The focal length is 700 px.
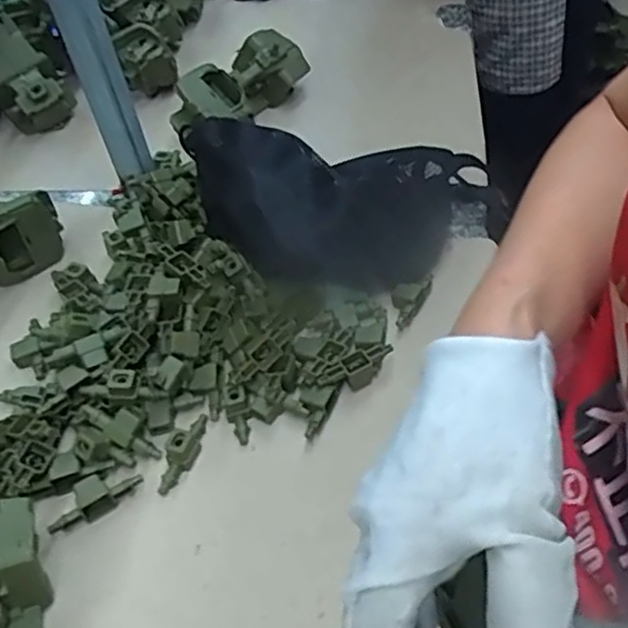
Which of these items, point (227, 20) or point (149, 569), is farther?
point (227, 20)

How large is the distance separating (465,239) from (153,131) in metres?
0.47

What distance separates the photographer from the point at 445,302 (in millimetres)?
634

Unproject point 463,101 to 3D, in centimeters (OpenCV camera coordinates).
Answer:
(21.4, -30.3, 96.6)

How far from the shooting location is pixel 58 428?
1.881 ft

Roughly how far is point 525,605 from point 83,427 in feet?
1.38

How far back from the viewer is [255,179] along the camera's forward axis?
1.995 ft

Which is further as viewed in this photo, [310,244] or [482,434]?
[310,244]

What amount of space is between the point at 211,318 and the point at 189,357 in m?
0.04

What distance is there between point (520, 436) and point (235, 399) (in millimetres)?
361

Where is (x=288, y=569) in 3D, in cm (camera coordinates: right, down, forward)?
(-1.6, 17.7, 50.6)

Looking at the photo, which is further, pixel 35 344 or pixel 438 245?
pixel 438 245

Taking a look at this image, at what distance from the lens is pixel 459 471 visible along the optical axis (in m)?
0.24

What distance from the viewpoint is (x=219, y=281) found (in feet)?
2.01

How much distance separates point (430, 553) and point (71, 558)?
36.6 cm

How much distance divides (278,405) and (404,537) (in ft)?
1.11

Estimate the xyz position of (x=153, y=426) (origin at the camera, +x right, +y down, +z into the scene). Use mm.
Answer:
(-124, 87, 574)

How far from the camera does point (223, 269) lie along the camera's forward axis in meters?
0.62

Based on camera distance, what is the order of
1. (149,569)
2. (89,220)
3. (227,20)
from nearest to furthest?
(149,569) < (89,220) < (227,20)

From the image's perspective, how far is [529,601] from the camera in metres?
0.22

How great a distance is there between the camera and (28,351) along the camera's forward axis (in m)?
0.63

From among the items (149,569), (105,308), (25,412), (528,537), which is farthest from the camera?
(105,308)

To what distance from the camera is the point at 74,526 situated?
0.54 meters
